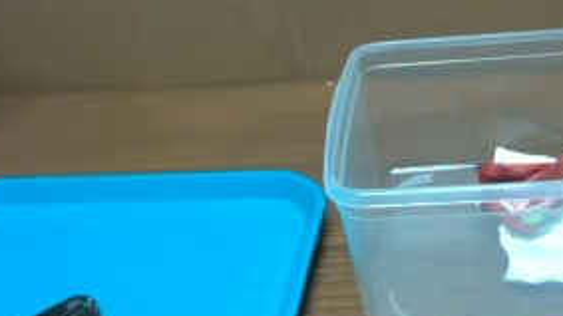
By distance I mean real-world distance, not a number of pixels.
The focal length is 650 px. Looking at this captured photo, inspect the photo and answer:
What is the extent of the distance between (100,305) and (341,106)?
18.3 cm

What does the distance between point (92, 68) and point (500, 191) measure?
0.541m

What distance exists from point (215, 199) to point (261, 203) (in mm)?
37

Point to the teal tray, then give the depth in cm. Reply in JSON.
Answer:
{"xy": [42, 279], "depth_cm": 44.4}

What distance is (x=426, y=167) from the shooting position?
467 millimetres

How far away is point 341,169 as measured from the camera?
31.9 centimetres

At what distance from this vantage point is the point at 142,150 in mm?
583

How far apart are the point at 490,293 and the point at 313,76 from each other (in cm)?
38.3

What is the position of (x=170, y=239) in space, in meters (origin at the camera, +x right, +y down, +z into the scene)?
(-0.070, 0.052, 0.454)

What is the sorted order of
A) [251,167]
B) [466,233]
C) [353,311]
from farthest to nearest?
[251,167], [353,311], [466,233]

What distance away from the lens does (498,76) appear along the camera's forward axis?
1.382 ft

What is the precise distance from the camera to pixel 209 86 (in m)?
0.686

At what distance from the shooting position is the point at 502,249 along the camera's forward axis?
0.292m

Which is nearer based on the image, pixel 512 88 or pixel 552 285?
pixel 552 285

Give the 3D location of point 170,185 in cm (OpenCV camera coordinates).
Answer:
(-7.7, 1.9, 50.0)

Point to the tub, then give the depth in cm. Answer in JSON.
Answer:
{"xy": [380, 142], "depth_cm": 46.0}

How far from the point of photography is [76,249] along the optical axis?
46.6 centimetres

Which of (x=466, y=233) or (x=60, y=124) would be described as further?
(x=60, y=124)

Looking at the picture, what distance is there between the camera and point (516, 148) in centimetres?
44.8
